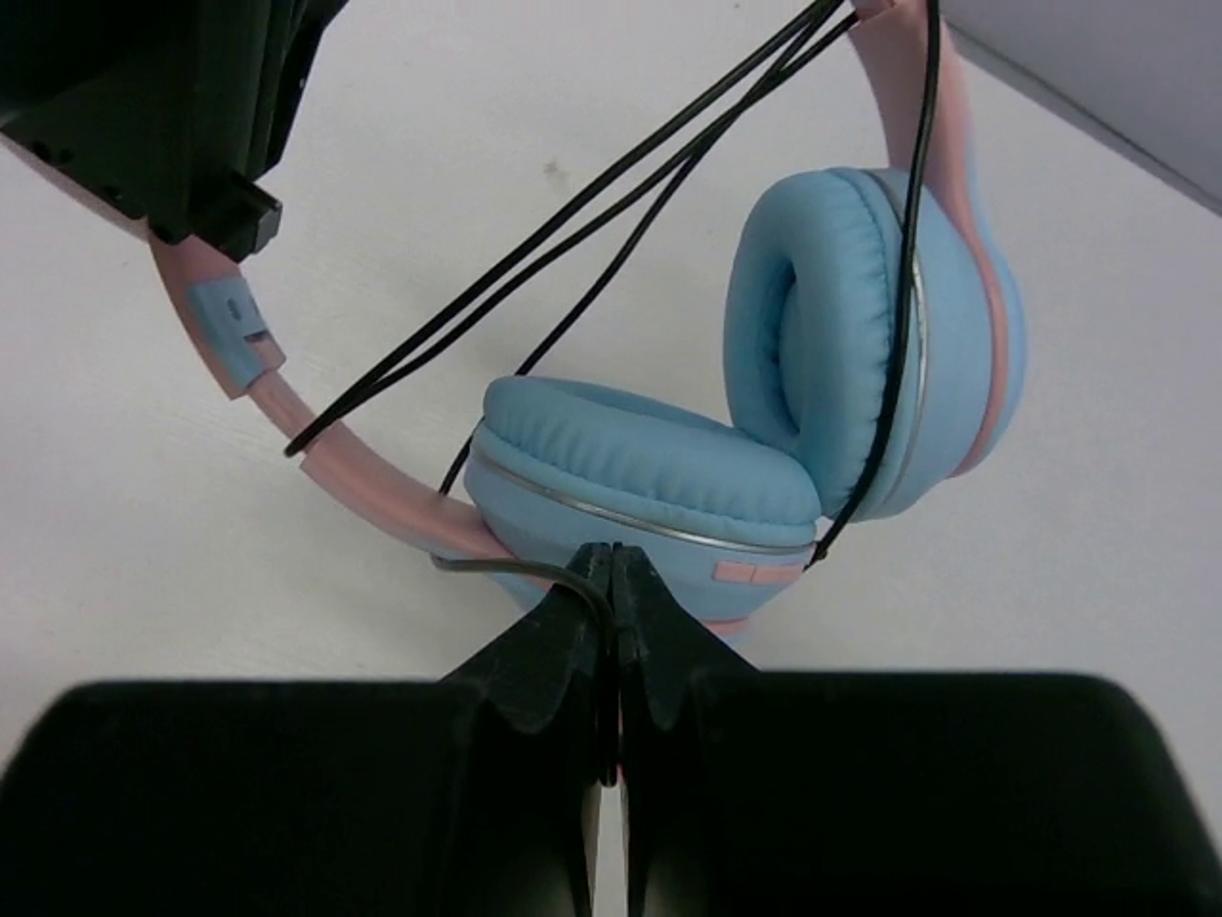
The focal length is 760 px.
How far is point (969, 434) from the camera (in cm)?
17.6
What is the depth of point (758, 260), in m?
0.208
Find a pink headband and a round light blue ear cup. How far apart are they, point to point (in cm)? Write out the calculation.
Pink headband: at (222, 329), depth ≈ 15.3 cm
Round light blue ear cup: at (579, 463), depth ≈ 16.6 cm
Difference in the image plane ≈ 7.8 cm
Depth difference = 16.6 - 15.3 = 1.3 cm
Distance = √(difference in the image plane² + depth difference²) = √(7.8² + 1.3²) = 7.9 cm
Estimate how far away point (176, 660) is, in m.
0.379
